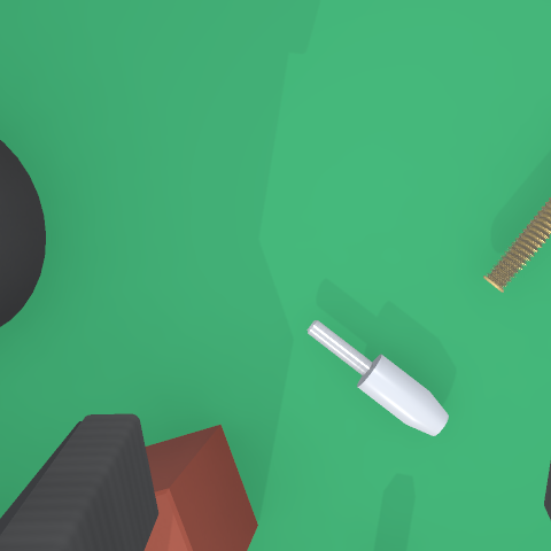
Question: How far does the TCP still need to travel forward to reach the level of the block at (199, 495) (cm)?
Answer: 2.5 cm

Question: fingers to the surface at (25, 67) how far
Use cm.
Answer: 12.5 cm

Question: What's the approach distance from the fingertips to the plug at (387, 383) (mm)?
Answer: 39 mm

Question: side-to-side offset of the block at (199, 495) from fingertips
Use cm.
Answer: 3.3 cm to the left

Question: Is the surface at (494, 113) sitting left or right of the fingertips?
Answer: right

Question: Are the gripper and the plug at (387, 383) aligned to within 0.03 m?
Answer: yes

